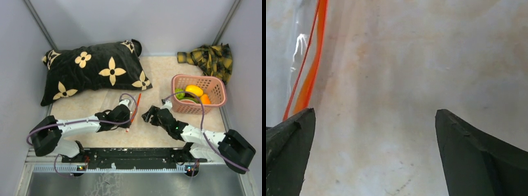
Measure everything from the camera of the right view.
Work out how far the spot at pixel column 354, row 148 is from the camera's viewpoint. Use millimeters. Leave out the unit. 230
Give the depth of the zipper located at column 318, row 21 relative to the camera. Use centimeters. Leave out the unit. 24.2
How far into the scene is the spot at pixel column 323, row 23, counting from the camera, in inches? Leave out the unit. 9.4
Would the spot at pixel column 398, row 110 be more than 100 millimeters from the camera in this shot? yes
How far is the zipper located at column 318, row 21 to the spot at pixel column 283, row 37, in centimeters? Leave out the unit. 5.7
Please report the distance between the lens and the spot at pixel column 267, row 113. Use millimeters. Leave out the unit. 300
